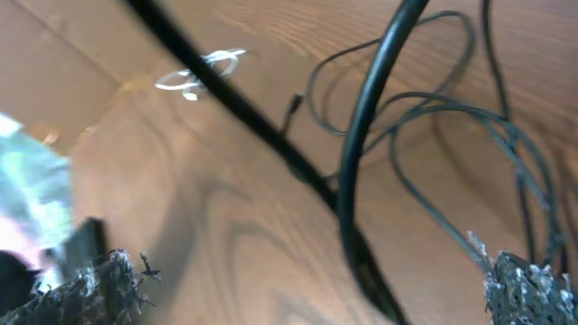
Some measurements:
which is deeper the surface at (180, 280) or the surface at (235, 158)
the surface at (235, 158)

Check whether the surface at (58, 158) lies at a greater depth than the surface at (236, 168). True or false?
true

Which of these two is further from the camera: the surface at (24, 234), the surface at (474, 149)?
the surface at (24, 234)

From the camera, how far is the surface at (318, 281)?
11.7 inches

